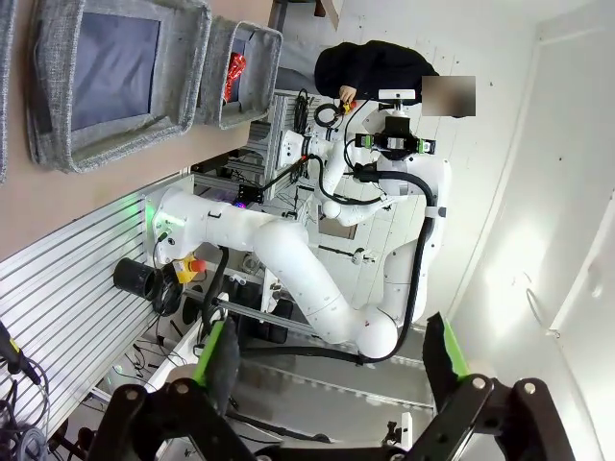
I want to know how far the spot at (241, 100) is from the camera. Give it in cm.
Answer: 84.2 centimetres.
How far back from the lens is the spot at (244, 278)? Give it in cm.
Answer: 219.7 centimetres.
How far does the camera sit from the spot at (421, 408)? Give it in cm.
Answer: 297.6 centimetres.
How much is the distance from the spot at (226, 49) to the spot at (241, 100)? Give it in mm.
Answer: 291 millimetres.
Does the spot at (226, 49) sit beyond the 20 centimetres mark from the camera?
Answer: Yes.
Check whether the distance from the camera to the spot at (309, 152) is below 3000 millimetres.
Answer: Yes.
